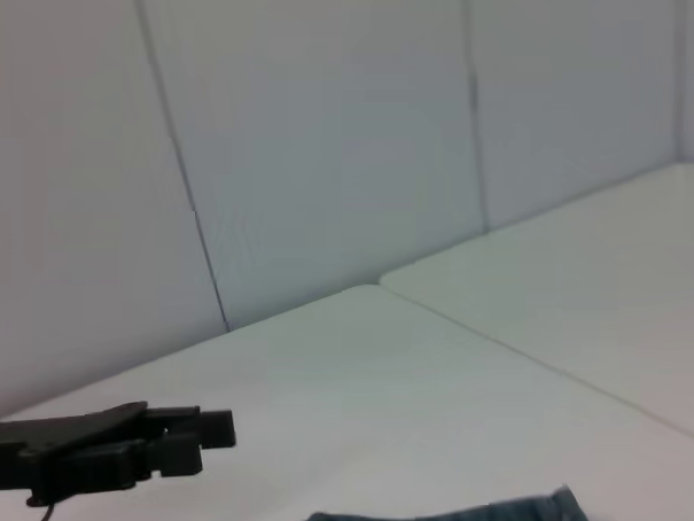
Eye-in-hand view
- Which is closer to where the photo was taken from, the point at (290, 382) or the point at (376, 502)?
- In the depth comparison of the point at (290, 382) and the point at (376, 502), the closer one is the point at (376, 502).
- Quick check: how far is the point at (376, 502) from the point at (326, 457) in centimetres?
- distance from the point at (376, 502) to the point at (326, 457) is roughly 7.4 cm
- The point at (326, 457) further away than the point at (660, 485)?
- yes
